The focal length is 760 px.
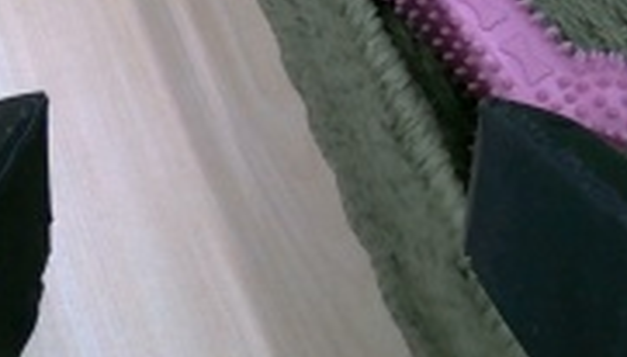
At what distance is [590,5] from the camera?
0.27m

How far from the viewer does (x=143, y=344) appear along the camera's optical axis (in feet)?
0.83

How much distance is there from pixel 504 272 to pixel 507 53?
0.14m

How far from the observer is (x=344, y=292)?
256 millimetres

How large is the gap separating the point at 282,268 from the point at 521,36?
10.4cm

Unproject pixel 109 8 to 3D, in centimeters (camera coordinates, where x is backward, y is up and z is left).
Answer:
(-27.0, 6.3, 7.6)

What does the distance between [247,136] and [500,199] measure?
0.560ft

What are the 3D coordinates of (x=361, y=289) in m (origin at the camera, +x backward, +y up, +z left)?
(-0.256, -0.035, -0.014)

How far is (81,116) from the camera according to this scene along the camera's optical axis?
0.866 ft

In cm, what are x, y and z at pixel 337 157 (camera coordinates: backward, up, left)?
(-25.2, 0.7, -0.7)

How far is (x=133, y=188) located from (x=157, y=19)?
0.06 metres

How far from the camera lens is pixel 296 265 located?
257mm

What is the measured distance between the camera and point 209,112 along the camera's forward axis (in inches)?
10.41

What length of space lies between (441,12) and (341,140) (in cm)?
5.0

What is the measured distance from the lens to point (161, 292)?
0.26 m

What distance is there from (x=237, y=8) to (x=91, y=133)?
7.0 cm

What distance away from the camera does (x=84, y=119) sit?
264 millimetres

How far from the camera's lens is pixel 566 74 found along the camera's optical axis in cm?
23.0
